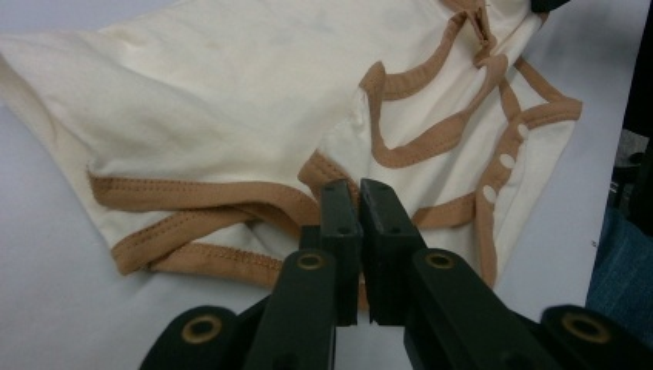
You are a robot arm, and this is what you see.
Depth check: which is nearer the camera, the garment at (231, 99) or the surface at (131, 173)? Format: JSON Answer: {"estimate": "surface at (131, 173)"}
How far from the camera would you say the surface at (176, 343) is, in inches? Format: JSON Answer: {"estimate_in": 2.1}
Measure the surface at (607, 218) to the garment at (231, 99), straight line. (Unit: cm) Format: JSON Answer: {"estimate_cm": 28.1}
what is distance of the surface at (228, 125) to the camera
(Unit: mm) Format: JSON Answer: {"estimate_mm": 151}
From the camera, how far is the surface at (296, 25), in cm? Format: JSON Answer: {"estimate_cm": 20.2}
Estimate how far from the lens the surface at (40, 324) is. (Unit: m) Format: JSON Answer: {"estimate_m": 0.105}
